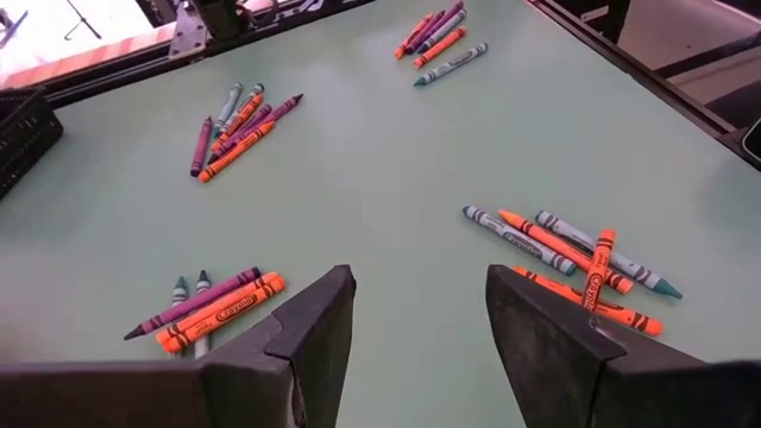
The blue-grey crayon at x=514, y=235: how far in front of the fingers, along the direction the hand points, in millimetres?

144mm

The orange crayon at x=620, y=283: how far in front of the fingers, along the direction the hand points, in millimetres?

104mm

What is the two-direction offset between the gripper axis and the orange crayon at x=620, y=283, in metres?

0.130m to the right, 0.060m down

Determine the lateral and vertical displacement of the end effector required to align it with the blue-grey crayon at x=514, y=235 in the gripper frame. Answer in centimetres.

7.7cm to the right, 4.6cm down

